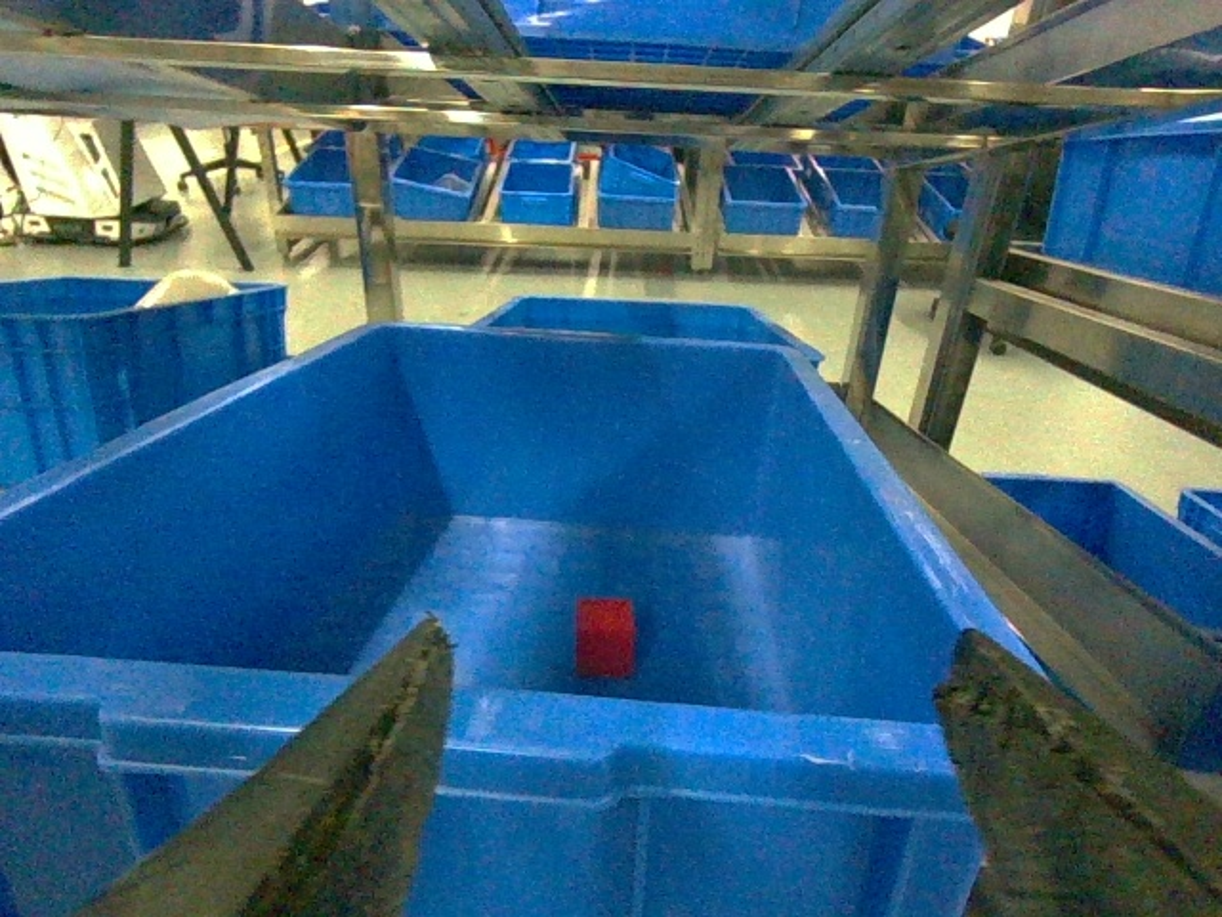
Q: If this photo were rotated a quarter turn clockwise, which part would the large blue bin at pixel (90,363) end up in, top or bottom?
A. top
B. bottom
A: A
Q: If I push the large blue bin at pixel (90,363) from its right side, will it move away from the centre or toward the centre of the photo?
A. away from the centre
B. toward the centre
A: A
